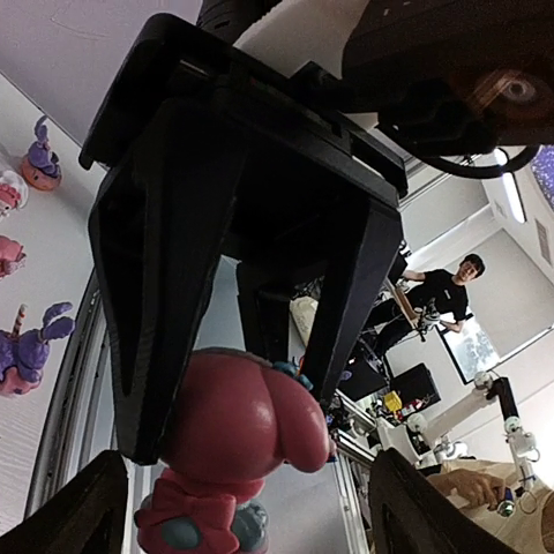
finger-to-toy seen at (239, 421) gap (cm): 2.0
